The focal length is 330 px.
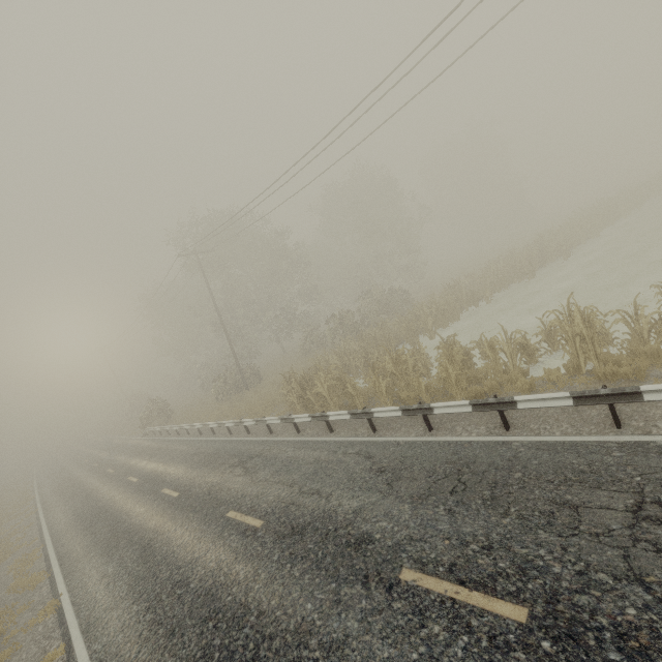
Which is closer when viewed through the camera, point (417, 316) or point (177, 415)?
point (417, 316)

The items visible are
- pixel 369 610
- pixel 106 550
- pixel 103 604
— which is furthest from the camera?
pixel 106 550

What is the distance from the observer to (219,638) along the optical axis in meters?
5.45

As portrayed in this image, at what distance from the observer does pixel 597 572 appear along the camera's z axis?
393cm

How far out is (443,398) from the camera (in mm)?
10523

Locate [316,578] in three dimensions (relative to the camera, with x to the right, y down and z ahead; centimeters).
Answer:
(-26, 426, 569)

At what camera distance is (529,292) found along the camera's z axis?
2022cm

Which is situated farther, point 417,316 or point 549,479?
point 417,316

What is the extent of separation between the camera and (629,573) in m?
3.78

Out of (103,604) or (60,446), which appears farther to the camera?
(60,446)

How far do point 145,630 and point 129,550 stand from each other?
4.10 m

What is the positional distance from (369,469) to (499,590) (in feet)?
13.7

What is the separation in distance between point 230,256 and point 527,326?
1047 inches

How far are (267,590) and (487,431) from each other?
18.7 ft

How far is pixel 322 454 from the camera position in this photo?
33.4 ft

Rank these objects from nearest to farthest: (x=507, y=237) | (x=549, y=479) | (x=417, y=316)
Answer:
(x=549, y=479) < (x=417, y=316) < (x=507, y=237)

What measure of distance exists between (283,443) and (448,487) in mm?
7516

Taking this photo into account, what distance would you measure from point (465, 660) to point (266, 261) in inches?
1323

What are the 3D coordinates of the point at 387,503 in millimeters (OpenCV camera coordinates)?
(1142, 3490, 6707)

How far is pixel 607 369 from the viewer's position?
762 centimetres

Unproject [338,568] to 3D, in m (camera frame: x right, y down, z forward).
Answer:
(0.13, 4.07, 5.68)

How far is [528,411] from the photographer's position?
8.02 m

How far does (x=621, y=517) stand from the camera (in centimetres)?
443
